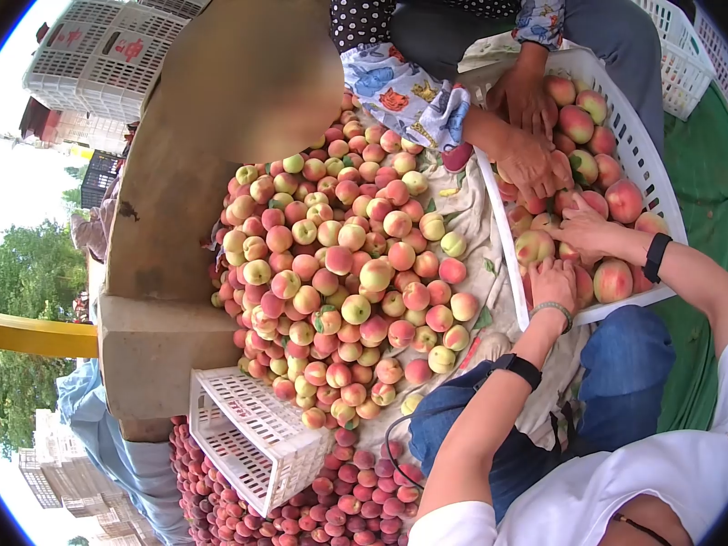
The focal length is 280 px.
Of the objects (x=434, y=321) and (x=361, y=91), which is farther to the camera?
(x=434, y=321)

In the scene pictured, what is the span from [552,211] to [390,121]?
342mm

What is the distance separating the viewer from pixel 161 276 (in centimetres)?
97.5

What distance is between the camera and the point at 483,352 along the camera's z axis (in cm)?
64.3

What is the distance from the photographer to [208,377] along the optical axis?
0.882m

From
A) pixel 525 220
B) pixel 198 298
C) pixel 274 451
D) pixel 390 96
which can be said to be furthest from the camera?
pixel 198 298

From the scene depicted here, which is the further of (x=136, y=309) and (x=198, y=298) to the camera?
(x=198, y=298)

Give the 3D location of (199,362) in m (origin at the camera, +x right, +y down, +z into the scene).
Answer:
(-0.622, 0.337, 0.884)

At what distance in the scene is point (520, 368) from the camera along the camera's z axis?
267 mm

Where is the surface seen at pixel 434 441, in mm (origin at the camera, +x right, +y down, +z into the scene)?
(86, 208, 293)

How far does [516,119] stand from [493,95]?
80 mm

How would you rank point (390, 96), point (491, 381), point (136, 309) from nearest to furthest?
point (491, 381), point (390, 96), point (136, 309)

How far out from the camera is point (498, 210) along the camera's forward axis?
0.396 metres

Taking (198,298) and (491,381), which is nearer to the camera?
(491,381)

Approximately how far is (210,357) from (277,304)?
0.526 m

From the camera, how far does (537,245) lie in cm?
40.5

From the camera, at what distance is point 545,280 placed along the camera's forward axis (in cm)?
34.6

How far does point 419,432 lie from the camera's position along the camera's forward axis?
1.030 ft

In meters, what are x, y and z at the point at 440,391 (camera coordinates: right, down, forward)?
(0.105, 0.163, 0.349)

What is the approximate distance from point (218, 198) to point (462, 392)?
44.22 inches

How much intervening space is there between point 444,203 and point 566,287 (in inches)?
19.48

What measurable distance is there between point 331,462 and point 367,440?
0.155m

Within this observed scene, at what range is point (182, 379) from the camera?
2.722ft
